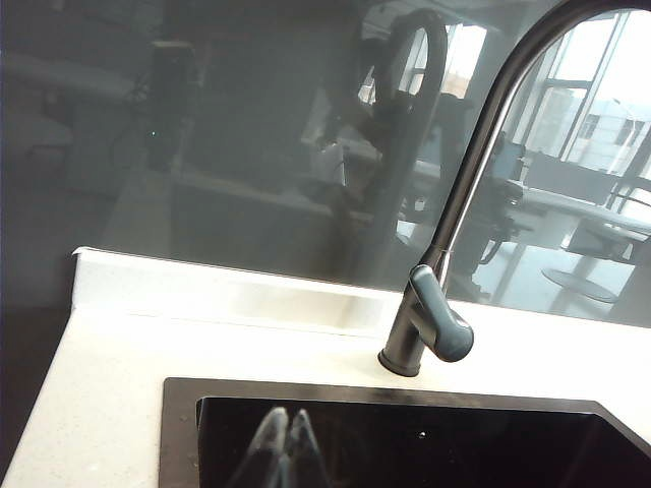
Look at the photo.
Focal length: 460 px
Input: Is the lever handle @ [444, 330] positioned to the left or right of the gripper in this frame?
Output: right
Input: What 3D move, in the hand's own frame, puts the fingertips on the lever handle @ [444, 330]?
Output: right: 106 mm / down: 191 mm / forward: 265 mm
